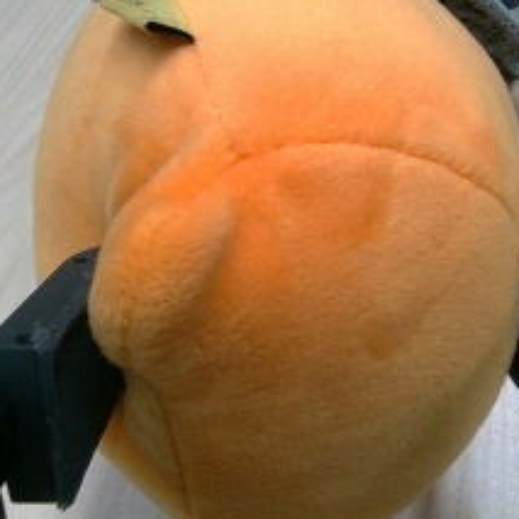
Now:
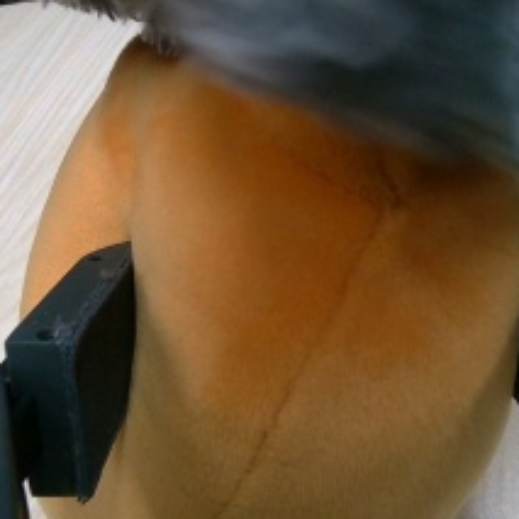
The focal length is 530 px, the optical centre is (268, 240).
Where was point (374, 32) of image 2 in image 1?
out of view
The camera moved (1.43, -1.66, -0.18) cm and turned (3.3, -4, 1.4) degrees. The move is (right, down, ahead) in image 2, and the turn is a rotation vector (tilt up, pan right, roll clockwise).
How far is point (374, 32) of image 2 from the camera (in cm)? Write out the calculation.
In image 1: out of view, so can't triangulate
Depth ≈ 6.5 cm
